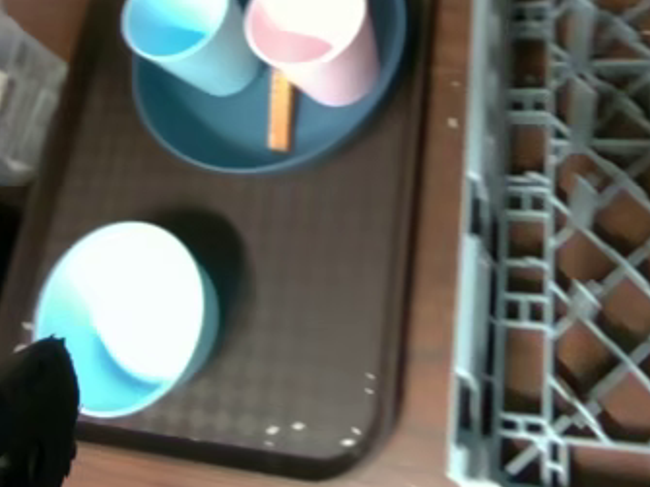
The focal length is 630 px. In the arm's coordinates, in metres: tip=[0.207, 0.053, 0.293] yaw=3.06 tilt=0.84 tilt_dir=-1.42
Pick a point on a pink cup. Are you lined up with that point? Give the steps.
Pink cup: at (309, 20)
Where the gripper would land, going straight down: (503, 408)
Error right in the picture ≈ -0.110 m
Error up in the picture ≈ 0.246 m
Picture right, in the arm's axes = (cos(yaw), sin(yaw)) = (cos(3.06), sin(3.06)) = (-0.997, 0.082)
Picture up, in the arm's axes = (-sin(yaw), cos(yaw)) = (-0.082, -0.997)
Move = error right × picture right + error up × picture up = -0.110 × (-0.997, 0.082) + 0.246 × (-0.082, -0.997) = (0.089, -0.254) m
Target = tip + move = (0.207, 0.053) + (0.089, -0.254) = (0.296, -0.201) m
Length of the move = √(0.089² + (-0.254)²) = 0.269 m
Lined up (within 0.02 m)? 0.269 ≥ 0.02, so no
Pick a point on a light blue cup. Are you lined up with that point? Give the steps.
Light blue cup: at (179, 10)
Where the gripper would land, going straight down: (503, 408)
Error right in the picture ≈ -0.206 m
Error up in the picture ≈ 0.263 m
Picture right, in the arm's axes = (cos(yaw), sin(yaw)) = (cos(3.06), sin(3.06)) = (-0.997, 0.082)
Picture up, in the arm's axes = (-sin(yaw), cos(yaw)) = (-0.082, -0.997)
Move = error right × picture right + error up × picture up = -0.206 × (-0.997, 0.082) + 0.263 × (-0.082, -0.997) = (0.184, -0.279) m
Target = tip + move = (0.207, 0.053) + (0.184, -0.279) = (0.391, -0.226) m
Length of the move = √(0.184² + (-0.279)²) = 0.334 m
Lined up (within 0.02 m)? 0.334 ≥ 0.02, so no
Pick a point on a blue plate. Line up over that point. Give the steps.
Blue plate: at (210, 127)
Where the gripper would land, going straight down: (503, 408)
Error right in the picture ≈ -0.204 m
Error up in the picture ≈ 0.197 m
Picture right, in the arm's axes = (cos(yaw), sin(yaw)) = (cos(3.06), sin(3.06)) = (-0.997, 0.082)
Picture up, in the arm's axes = (-sin(yaw), cos(yaw)) = (-0.082, -0.997)
Move = error right × picture right + error up × picture up = -0.204 × (-0.997, 0.082) + 0.197 × (-0.082, -0.997) = (0.187, -0.213) m
Target = tip + move = (0.207, 0.053) + (0.187, -0.213) = (0.394, -0.160) m
Length of the move = √(0.187² + (-0.213)²) = 0.283 m
Lined up to begin with (within 0.02 m)? 0.283 ≥ 0.02, so no
